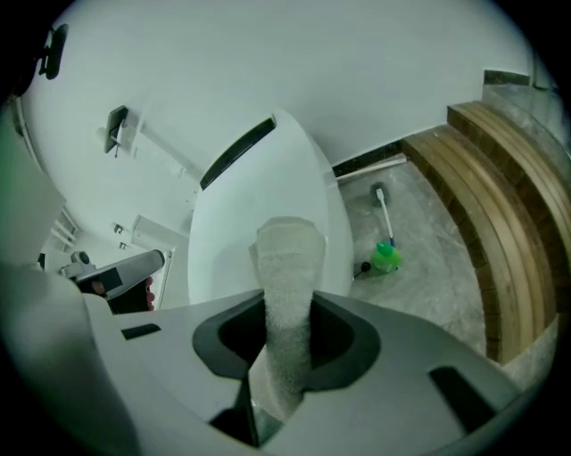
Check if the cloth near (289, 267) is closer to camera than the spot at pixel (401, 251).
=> Yes.
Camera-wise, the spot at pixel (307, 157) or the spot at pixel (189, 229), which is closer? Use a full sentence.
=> Comparing the spot at pixel (307, 157) and the spot at pixel (189, 229), the smaller distance from the camera belongs to the spot at pixel (307, 157).
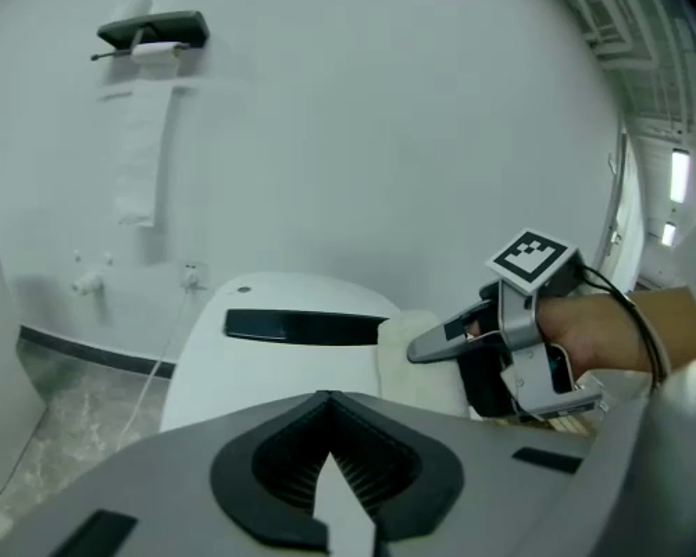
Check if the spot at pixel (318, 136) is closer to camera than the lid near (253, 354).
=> No.
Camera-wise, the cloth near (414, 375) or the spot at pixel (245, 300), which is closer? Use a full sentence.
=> Comparing the cloth near (414, 375) and the spot at pixel (245, 300), the smaller distance from the camera belongs to the cloth near (414, 375).
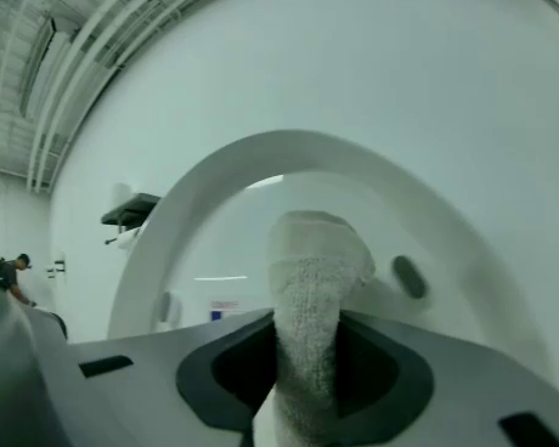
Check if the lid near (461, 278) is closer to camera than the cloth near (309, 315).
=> No.
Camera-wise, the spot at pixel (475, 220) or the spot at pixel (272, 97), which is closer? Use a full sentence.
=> Comparing the spot at pixel (475, 220) and the spot at pixel (272, 97), the smaller distance from the camera belongs to the spot at pixel (475, 220).
